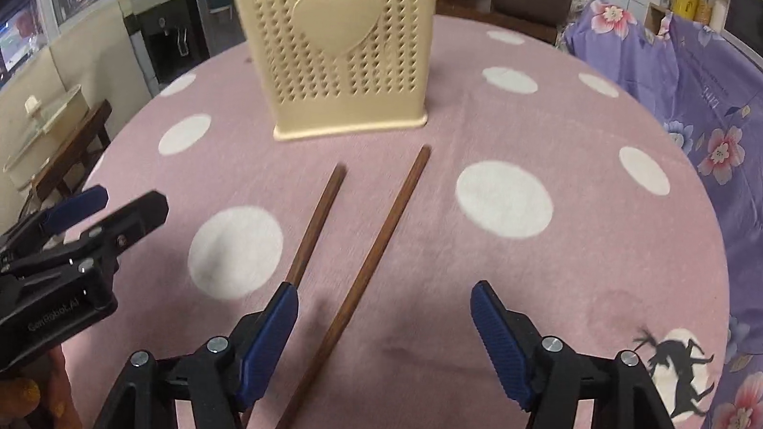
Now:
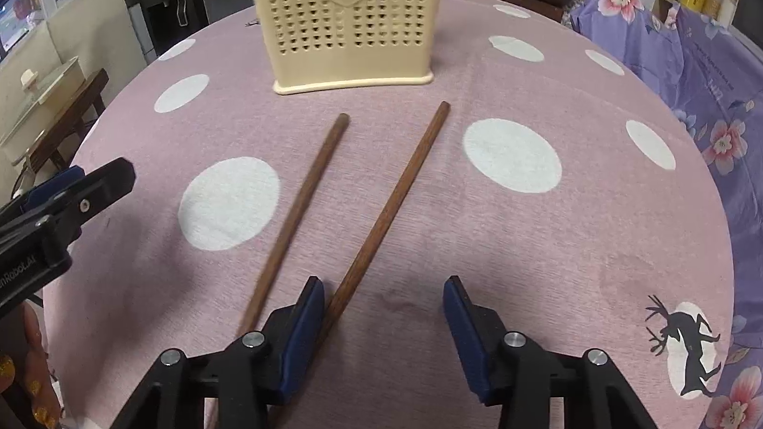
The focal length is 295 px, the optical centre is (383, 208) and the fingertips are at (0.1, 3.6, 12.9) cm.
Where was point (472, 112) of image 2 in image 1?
[464, 156]
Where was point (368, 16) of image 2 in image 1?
[362, 64]
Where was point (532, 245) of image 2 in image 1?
[520, 289]
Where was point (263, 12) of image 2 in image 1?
[259, 61]
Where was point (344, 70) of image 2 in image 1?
[340, 117]
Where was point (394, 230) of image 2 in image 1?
[388, 280]
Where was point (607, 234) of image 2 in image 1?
[595, 271]
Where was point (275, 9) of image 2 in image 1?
[271, 59]
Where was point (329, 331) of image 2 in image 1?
[322, 367]
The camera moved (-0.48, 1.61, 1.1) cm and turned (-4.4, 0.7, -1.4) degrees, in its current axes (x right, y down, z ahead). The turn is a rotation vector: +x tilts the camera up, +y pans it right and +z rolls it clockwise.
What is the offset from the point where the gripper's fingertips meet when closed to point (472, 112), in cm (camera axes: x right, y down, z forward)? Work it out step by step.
Same point in image 1: (464, 156)
Lens distortion: too large to triangulate
Depth by eye ≈ 20.3 cm
Right of the camera ≈ 6.5 cm
Down from the camera ≈ -7.1 cm
From the fingertips = (right, down, depth) - fingertips = (6.5, -7.1, 20.3) - (0.1, 3.6, 12.9) = (6.4, -10.7, 7.4) cm
Is that point where the fingertips would close? no
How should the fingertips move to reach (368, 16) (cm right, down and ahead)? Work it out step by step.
Same point in image 1: (362, 64)
Lens distortion: too large to triangulate
Depth by eye ≈ 17.6 cm
Right of the camera ≈ -1.1 cm
Down from the camera ≈ -13.5 cm
From the fingertips = (right, down, depth) - fingertips = (-1.1, -13.5, 17.6) - (0.1, 3.6, 12.9) = (-1.2, -17.1, 4.7) cm
Is that point where the fingertips would close? no
